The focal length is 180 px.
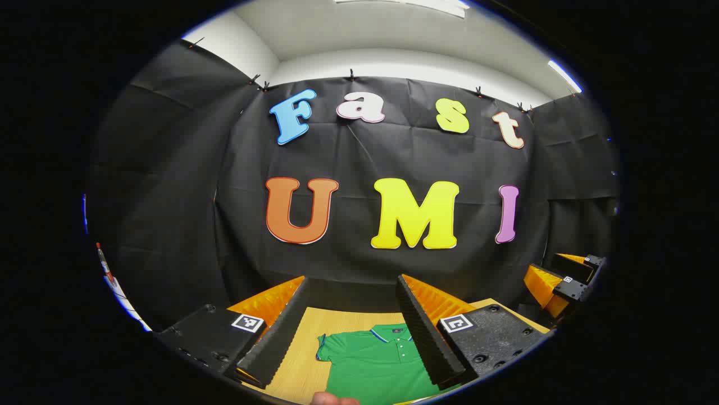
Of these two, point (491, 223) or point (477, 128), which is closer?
point (491, 223)

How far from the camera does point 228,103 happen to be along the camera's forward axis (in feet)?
1.92

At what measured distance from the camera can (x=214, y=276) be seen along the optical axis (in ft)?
1.70

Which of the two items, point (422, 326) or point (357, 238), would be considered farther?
point (357, 238)

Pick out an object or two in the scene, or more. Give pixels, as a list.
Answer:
- pale wooden table [294, 365]

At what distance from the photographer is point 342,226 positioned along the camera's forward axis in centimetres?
66.3

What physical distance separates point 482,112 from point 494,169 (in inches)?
16.26

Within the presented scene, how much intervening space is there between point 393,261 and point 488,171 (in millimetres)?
606

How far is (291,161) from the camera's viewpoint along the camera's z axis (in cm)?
72.6

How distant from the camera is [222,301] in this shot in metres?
0.51

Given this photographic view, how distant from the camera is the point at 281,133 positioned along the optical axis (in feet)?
2.45

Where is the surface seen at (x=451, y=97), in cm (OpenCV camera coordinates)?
(52.8, -69.9, 74.4)

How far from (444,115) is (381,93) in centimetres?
34.8

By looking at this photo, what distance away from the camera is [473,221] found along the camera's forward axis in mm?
612

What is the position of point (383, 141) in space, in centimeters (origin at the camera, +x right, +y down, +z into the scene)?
(10.8, -31.1, 71.7)

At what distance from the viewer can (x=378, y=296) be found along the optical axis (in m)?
0.61

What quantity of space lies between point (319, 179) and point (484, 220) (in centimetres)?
71.1

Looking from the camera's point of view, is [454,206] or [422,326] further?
[454,206]
